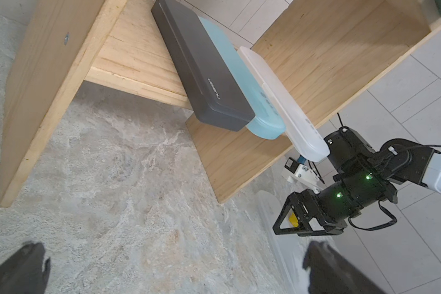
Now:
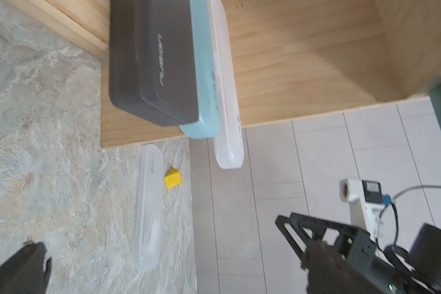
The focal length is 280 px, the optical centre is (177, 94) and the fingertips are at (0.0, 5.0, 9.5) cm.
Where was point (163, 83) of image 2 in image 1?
[220, 98]
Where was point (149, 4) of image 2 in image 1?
[197, 66]
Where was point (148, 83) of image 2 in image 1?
[212, 101]
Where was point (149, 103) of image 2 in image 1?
[217, 111]
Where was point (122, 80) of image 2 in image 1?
[199, 107]
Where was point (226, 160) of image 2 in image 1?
[308, 151]
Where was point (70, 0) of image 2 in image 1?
[164, 83]
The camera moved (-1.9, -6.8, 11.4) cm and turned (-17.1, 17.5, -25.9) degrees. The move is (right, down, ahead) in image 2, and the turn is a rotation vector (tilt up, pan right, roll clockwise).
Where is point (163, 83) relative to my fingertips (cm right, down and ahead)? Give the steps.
Same point in image 1: (220, 98)
Lens distortion: small
With the camera's turn undone = (220, 98) rotated by (17.1, -17.5, 25.9) degrees = (149, 14)
Parallax in y = 14 - 83 = -69 px
Pixels from centre = 14 - 94 = -80 px
Depth = (focal length * move down - pixels from centre * move ahead) / parallax = (280 * (-6.8) - (-80) * 11.4) / (-69) = (-1904 - (-912)) / (-69) = -992 / (-69) = 14.4 cm
Right of the camera = (x - centre x) * depth / focal length = (163 - 177) * 14.4 / 280 = -0.7 cm
Down from the camera = (y - centre y) * depth / focal length = (83 - 94) * 14.4 / 280 = -0.6 cm
From the fingertips = (right, down, depth) - fingertips = (-0.7, -0.6, 14.4) - (0.0, 5.0, 9.5) = (-0.7, -5.6, 4.9) cm
If I closed now, would that point be between the fingertips? no
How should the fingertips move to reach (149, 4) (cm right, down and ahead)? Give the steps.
Same point in image 1: (197, 66)
Lens distortion: small
With the camera's turn undone = (197, 66) rotated by (17.1, -17.5, 25.9) degrees = (142, -30)
Parallax in y = -30 - 4 = -34 px
Pixels from centre = -30 - 94 = -124 px
Depth = (focal length * move down - pixels from centre * move ahead) / parallax = (280 * (-6.8) - (-124) * 11.4) / (-34) = (-1904 - (-1413.6)) / (-34) = -490.4 / (-34) = 14.4 cm
Right of the camera ~ -1.5 cm
Down from the camera ~ -4.3 cm
From the fingertips = (right, down, depth) - fingertips = (-1.5, -4.3, 14.4) - (0.0, 5.0, 9.5) = (-1.5, -9.3, 4.9) cm
If I closed now, would that point be between the fingertips? no
